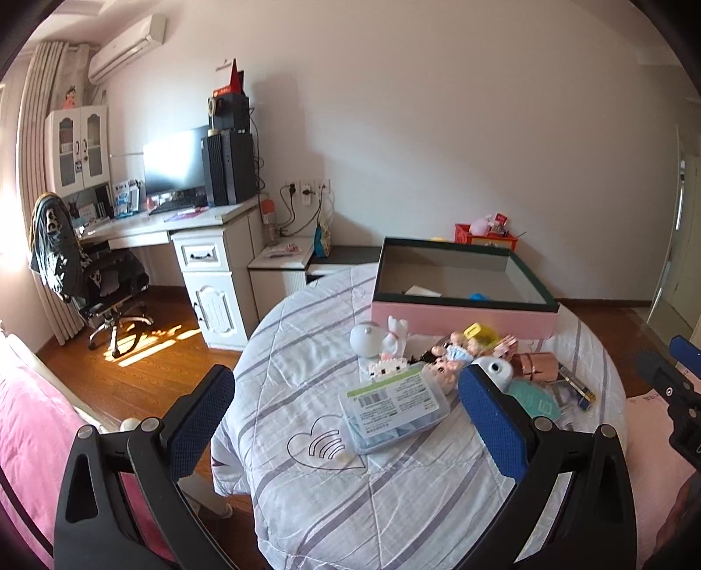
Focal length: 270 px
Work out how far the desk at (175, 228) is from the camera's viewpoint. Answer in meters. 1.041m
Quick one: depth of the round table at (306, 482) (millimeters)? 180mm
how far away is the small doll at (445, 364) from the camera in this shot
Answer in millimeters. 259mm
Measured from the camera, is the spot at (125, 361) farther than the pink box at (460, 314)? yes
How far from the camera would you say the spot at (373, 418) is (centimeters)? 20.5cm
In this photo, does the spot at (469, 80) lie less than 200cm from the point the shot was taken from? yes
